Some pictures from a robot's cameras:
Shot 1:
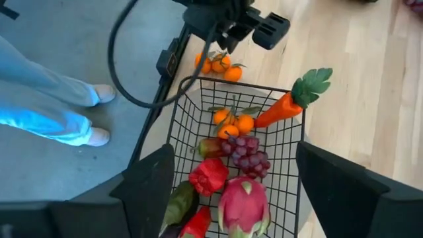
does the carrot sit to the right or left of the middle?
Right.

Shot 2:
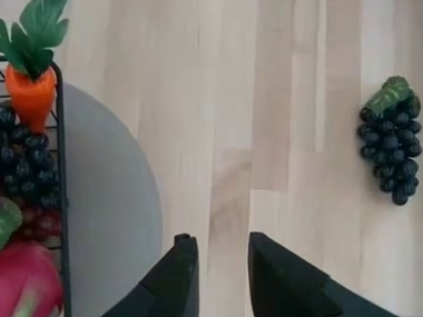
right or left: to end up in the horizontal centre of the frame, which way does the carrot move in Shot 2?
Right.

